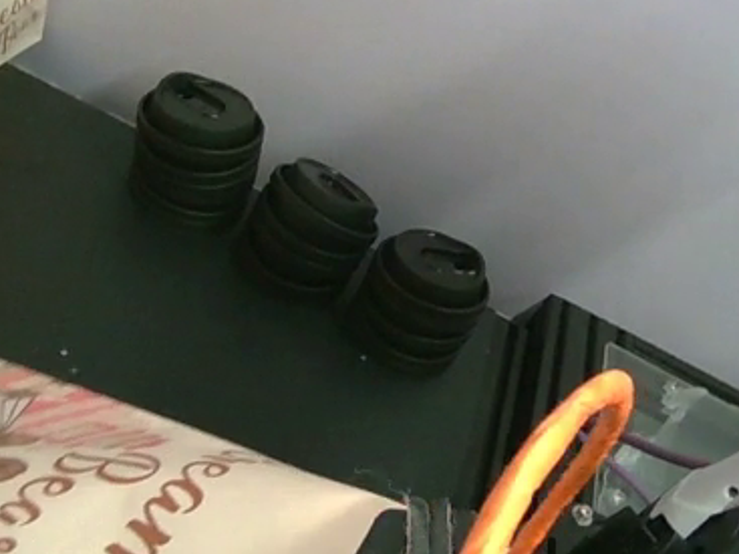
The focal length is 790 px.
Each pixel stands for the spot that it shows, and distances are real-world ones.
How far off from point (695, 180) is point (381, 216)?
26.6cm

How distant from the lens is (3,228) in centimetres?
53.6

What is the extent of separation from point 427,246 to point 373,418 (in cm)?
13.0

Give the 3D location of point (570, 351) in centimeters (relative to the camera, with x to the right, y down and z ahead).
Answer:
(17.3, 6.4, 66.7)

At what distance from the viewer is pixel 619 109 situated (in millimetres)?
588

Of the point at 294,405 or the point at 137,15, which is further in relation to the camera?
the point at 137,15

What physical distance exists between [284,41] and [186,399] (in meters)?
0.296

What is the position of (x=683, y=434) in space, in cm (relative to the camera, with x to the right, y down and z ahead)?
(26.2, 13.1, 64.2)

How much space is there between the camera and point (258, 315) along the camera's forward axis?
1.863 ft

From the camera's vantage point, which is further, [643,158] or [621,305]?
[621,305]

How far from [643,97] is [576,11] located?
83mm

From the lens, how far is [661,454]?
0.572 metres

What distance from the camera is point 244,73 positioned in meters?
0.656

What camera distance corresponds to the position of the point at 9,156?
1.900ft

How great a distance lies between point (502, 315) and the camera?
0.738 meters

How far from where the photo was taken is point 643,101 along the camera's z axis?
57.9cm

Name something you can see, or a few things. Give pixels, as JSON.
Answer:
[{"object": "orange handle", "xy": [550, 474]}, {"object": "bag", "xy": [17, 534]}]

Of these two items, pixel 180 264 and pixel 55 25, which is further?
pixel 55 25
